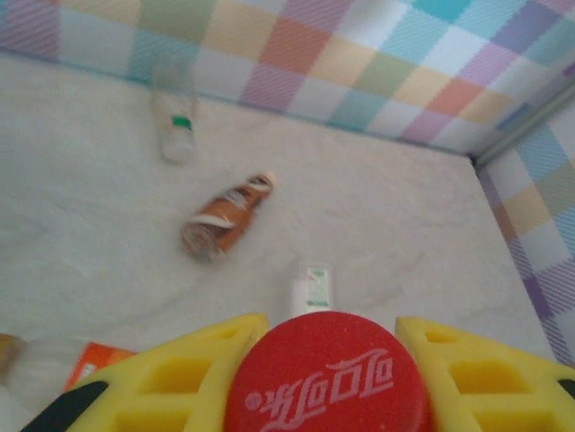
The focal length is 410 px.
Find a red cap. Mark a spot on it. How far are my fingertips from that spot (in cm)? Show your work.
Where the fingertips would meet: pixel (332, 337), depth ≈ 9.3 cm
Red cap: pixel (326, 374), depth ≈ 6.7 cm
Forward = object depth - fingertip depth = 6.7 - 9.3 = -2.6 cm
Right of the fingertips ≈ -0.1 cm
Down from the fingertips ≈ -0.4 cm
Straight-line distance = sqrt(forward^2 + right^2 + down^2) = sqrt((-2.6)^2 + (-0.1)^2 + (-0.4)^2) = 2.6 cm
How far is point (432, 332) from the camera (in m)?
0.08
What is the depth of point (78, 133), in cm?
51.6
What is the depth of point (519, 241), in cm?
90.2
